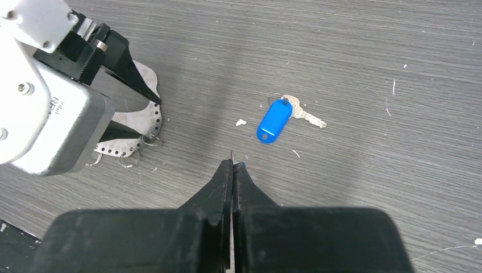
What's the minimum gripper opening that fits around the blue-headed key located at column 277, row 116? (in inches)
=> Somewhere near 0.9 in.
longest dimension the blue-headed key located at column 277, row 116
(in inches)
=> Probably 1.9 in.
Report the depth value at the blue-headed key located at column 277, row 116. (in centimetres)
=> About 24.6 cm from the camera.
